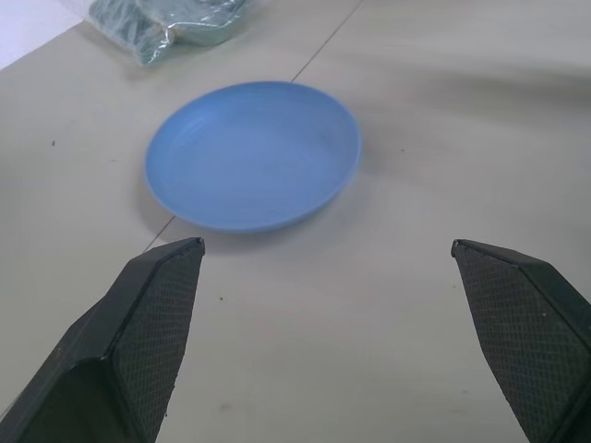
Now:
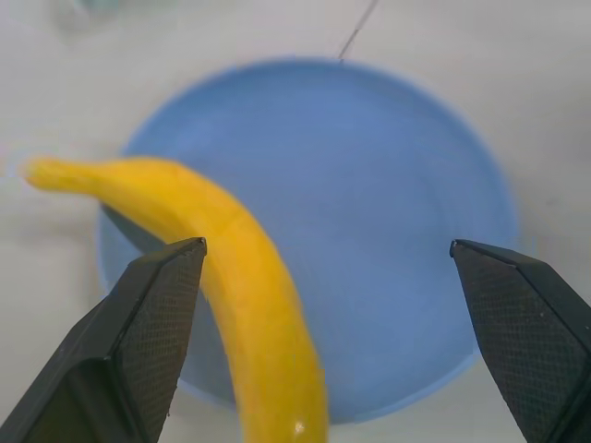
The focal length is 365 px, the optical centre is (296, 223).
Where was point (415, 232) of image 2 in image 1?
[316, 161]
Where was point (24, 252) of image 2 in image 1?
[97, 179]
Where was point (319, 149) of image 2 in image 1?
[268, 124]
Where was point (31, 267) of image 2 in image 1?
[100, 186]
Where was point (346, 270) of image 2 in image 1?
[273, 181]
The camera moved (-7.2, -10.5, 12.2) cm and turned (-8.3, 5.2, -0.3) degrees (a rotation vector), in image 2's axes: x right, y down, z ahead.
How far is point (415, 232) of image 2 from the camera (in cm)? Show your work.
Same point in image 1: (316, 161)
Lens distortion: small
Corrected for the turn = (316, 161) rotated by (8.3, -5.2, 0.3) degrees = (283, 105)
Parallax in x = 283 - 415 = -132 px
Pixels from centre = 283 - 296 = -13 px
Depth = (focal length · move right - pixels from centre · move ahead) / parallax = (365 · (-7.2) - (-13) · 12.2) / (-132) = (-2628 - (-158.6)) / (-132) = -2469.4 / (-132) = 18.7 cm
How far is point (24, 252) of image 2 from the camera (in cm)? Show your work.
Same point in image 1: (97, 179)
Lens distortion: small
Corrected for the turn = (97, 179) rotated by (8.3, -5.2, 0.3) degrees = (45, 119)
Parallax in y = 119 - 252 = -133 px
Pixels from centre = 119 - 223 = -104 px
Depth = (focal length · move down - pixels from centre · move ahead) / parallax = (365 · (-10.5) - (-104) · 12.2) / (-133) = (-3832.5 - (-1268.8)) / (-133) = -2563.7 / (-133) = 19.3 cm
